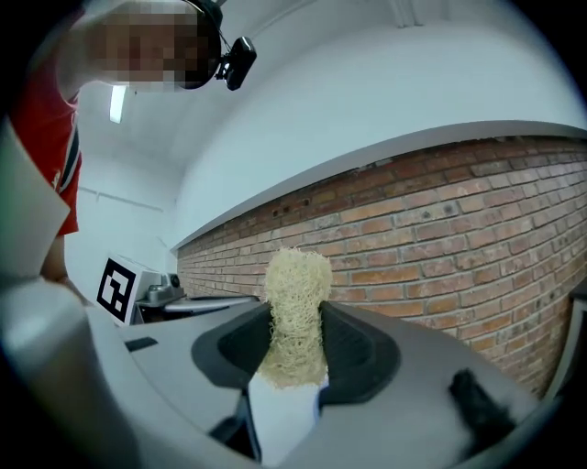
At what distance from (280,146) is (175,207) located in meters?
2.615

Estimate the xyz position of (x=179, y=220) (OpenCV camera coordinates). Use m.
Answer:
(-1.681, -0.204, 1.659)

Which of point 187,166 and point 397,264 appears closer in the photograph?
point 397,264

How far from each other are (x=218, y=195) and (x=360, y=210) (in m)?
0.922

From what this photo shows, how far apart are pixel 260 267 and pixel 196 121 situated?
2387 millimetres

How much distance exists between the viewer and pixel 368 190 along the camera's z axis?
48.9cm

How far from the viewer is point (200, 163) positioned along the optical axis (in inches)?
59.67

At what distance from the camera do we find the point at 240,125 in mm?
1001

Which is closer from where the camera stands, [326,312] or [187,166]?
[326,312]

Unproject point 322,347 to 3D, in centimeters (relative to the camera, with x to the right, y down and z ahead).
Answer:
(2.3, 9.7, 9.8)

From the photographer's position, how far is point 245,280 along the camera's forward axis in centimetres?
80.0

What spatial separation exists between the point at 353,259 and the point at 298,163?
434mm

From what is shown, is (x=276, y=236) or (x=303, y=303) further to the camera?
(x=276, y=236)

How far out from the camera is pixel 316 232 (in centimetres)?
58.8

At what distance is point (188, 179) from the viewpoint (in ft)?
5.822

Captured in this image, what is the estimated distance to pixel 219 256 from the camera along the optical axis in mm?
1040

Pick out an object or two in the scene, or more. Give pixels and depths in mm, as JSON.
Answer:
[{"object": "sponge", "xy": [295, 312], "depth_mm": 95}]

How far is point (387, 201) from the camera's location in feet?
1.451
